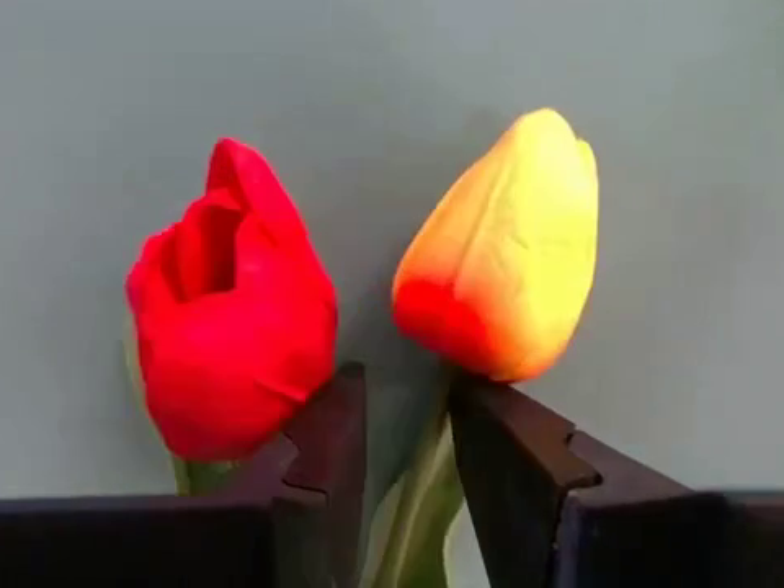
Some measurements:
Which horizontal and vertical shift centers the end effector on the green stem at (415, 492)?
0.0 cm left, 2.3 cm down.

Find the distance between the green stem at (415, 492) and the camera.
11.2 cm.

